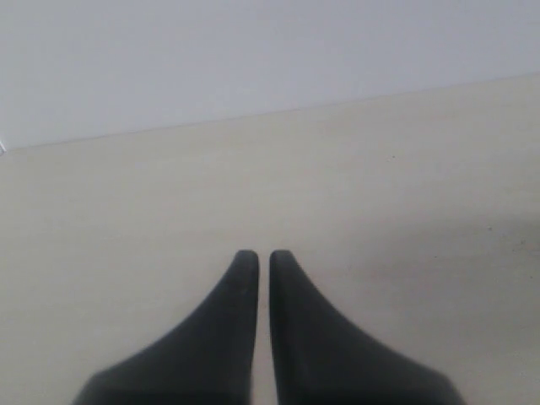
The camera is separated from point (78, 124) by 25.9 inches.
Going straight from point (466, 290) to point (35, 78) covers 24.3 inches.
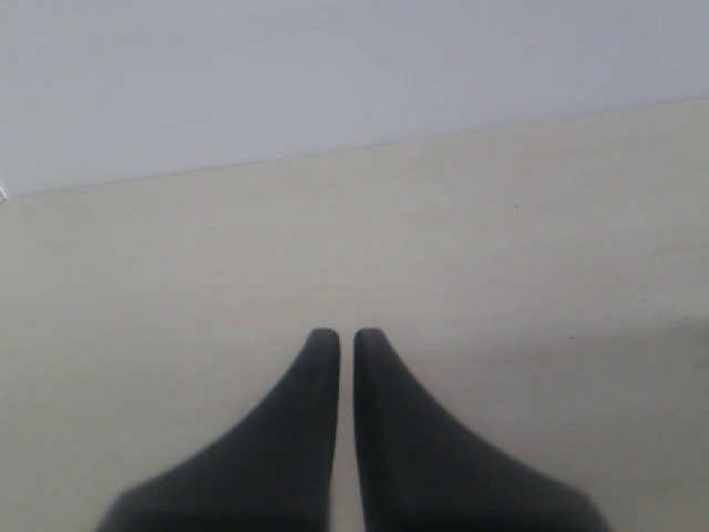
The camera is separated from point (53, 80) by 23.5 inches.
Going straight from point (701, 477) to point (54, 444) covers 14.6 inches.
